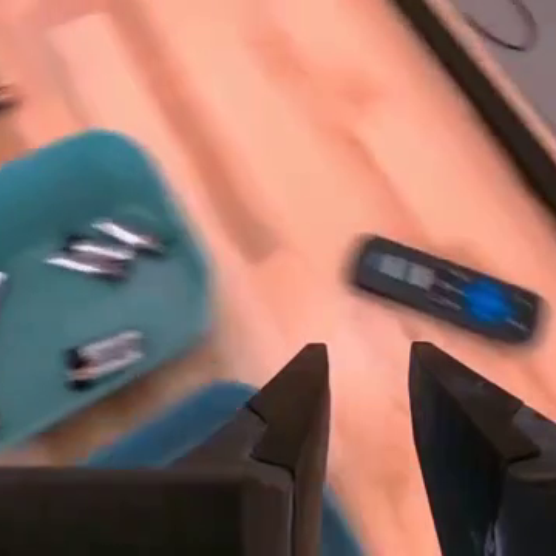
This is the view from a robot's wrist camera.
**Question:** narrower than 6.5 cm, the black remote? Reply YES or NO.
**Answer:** YES

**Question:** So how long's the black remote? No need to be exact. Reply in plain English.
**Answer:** Roughly 13 cm at its longest.

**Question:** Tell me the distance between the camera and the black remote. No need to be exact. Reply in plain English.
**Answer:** Close to 35 cm.

